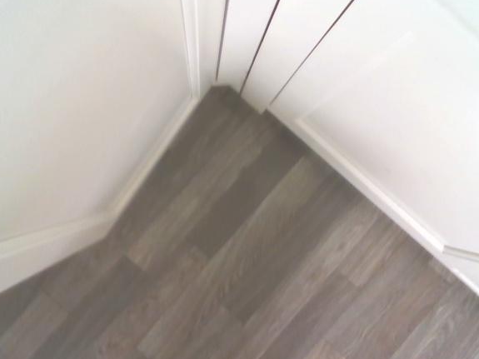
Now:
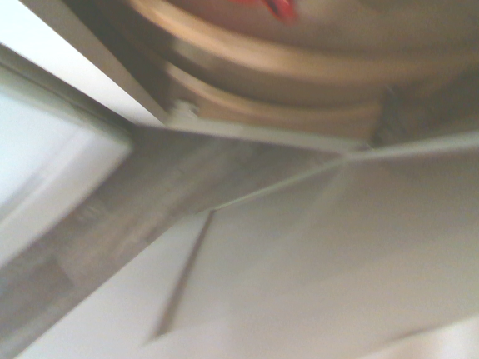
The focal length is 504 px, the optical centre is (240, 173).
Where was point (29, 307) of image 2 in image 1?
out of view
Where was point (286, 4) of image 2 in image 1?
out of view
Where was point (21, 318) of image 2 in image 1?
out of view
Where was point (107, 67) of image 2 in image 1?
out of view
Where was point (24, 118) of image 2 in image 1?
out of view
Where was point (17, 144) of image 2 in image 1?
out of view
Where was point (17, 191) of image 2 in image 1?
out of view
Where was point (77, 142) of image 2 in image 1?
out of view
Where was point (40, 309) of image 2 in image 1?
out of view
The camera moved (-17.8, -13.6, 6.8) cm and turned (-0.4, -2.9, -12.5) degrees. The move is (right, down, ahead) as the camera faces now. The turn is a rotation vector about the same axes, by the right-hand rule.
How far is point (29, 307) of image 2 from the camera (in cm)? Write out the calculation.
Match in image 1: out of view, so can't triangulate
Estimated depth ≈ 89.0 cm
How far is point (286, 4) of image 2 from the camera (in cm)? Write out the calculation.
Match in image 1: out of view, so can't triangulate
Estimated depth ≈ 43.6 cm
